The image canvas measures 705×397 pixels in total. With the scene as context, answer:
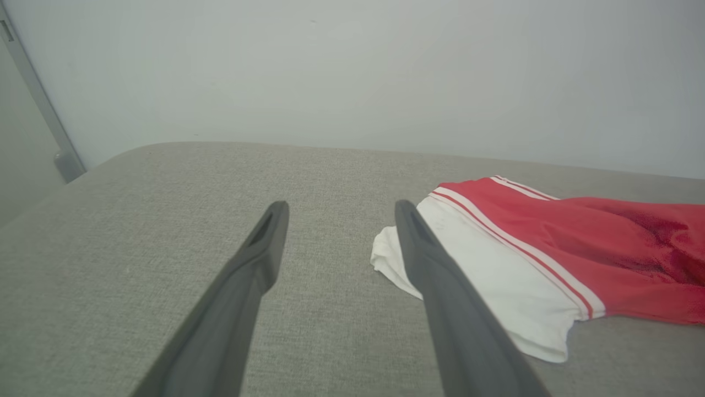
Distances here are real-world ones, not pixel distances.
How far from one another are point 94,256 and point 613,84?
31.47 inches

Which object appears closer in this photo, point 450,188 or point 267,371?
point 267,371

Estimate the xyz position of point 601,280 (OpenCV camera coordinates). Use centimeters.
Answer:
(18.2, 6.4, 18.6)

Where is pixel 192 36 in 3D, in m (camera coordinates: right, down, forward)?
(-0.291, -0.287, 0.487)

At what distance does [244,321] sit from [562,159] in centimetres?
71.1

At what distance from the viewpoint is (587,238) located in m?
0.213

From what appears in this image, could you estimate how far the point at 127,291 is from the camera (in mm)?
191

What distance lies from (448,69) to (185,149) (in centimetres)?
46.3

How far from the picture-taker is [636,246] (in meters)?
0.202

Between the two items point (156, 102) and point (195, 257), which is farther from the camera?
point (156, 102)

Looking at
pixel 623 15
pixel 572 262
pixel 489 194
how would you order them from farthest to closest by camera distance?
pixel 623 15 > pixel 489 194 > pixel 572 262

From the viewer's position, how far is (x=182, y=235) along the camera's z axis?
238mm

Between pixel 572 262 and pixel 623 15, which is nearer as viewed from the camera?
pixel 572 262

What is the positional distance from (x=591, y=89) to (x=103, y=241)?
0.762 m

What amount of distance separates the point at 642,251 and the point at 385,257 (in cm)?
20.4

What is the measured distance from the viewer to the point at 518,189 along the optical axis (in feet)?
0.975

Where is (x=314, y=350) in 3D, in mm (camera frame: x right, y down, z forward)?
(-21, 97, 163)

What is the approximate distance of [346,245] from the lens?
23.1 centimetres

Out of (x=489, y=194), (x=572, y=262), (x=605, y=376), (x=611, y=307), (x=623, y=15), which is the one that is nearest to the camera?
(x=605, y=376)

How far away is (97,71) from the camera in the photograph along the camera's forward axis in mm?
535

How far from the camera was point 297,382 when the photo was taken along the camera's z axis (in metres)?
0.150

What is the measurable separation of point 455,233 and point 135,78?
0.671 metres

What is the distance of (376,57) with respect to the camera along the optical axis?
19.15 inches
